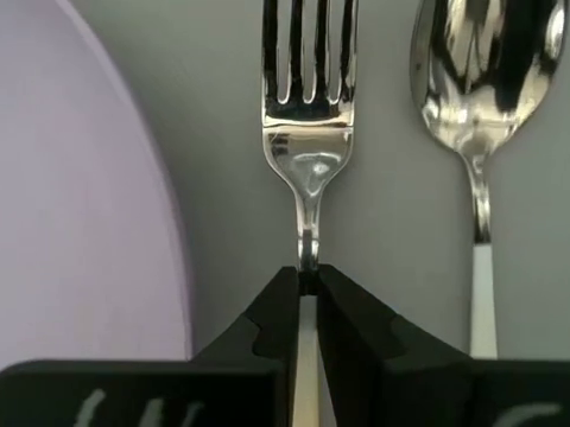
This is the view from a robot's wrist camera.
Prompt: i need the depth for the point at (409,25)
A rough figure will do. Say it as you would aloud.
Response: Eleven centimetres

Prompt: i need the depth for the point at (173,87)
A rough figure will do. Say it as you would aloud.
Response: Thirteen centimetres

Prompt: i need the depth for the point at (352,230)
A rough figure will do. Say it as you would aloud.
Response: Twelve centimetres

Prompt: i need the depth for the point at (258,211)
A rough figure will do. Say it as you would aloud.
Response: Twelve centimetres

